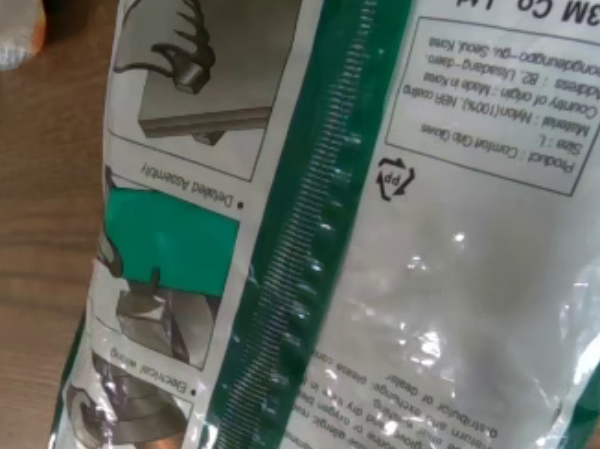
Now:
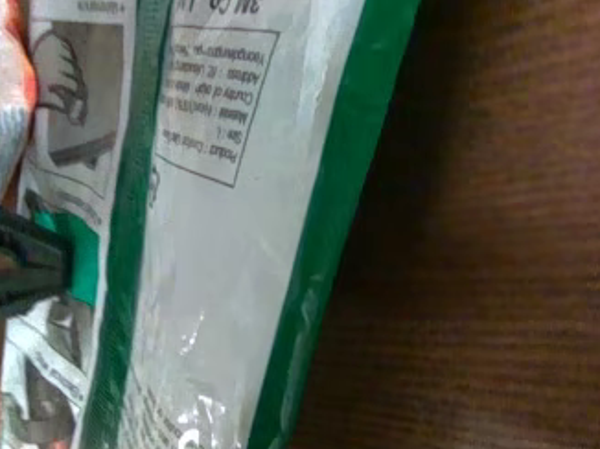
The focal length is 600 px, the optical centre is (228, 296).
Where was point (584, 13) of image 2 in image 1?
out of view
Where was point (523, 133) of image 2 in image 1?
out of view
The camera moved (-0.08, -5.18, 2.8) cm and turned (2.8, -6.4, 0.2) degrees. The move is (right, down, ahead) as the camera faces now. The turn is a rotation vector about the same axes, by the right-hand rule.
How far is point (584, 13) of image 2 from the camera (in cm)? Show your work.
Same point in image 1: out of view, so can't triangulate
Depth ~ 8.5 cm
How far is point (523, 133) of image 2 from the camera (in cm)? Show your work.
Same point in image 1: out of view, so can't triangulate
Depth ~ 9.2 cm
